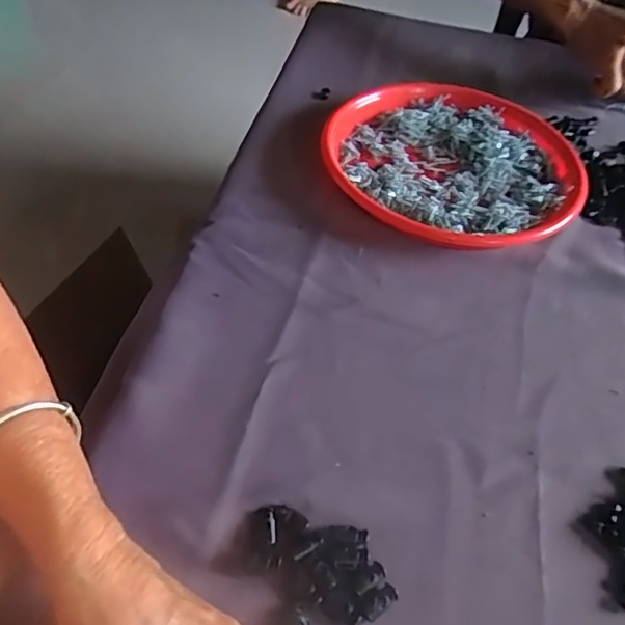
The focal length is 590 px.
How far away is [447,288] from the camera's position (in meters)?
0.46

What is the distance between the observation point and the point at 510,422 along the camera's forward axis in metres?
0.39

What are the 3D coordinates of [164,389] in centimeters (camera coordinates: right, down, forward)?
(-9.7, 5.1, 39.0)

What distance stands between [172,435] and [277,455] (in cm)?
6.6

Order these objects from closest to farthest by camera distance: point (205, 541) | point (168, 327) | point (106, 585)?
point (106, 585)
point (205, 541)
point (168, 327)

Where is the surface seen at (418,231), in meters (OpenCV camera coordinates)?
(0.086, -0.066, 0.477)

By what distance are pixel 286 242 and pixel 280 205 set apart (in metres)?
0.05

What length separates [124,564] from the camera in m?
0.25

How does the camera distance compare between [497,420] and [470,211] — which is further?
[470,211]

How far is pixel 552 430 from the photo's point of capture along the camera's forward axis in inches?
15.38

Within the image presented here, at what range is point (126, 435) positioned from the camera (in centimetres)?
36.8

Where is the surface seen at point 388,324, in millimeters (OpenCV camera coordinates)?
(57, 9, 442)

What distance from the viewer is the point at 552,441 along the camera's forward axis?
386 mm

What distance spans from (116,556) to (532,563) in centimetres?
22.6

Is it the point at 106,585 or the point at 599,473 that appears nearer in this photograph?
the point at 106,585

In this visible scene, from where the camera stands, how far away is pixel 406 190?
522mm

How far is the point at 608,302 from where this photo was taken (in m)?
0.47

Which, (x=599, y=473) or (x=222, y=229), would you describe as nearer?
(x=599, y=473)

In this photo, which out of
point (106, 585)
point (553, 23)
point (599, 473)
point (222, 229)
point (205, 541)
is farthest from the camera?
point (553, 23)

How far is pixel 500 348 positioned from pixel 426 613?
7.57 inches

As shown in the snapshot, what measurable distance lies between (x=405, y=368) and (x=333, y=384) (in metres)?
0.05

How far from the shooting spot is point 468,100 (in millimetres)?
607

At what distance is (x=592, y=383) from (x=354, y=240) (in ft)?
0.70
